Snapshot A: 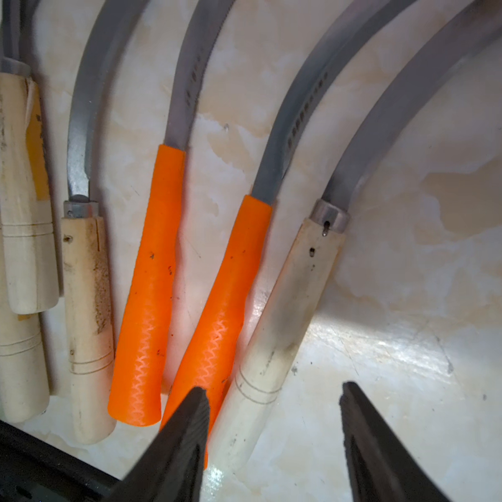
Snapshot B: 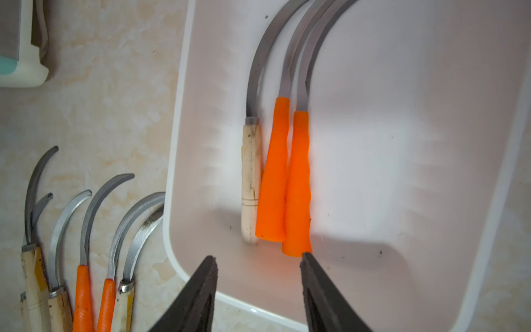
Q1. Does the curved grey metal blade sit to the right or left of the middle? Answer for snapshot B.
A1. left

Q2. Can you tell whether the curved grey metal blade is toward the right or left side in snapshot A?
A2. right

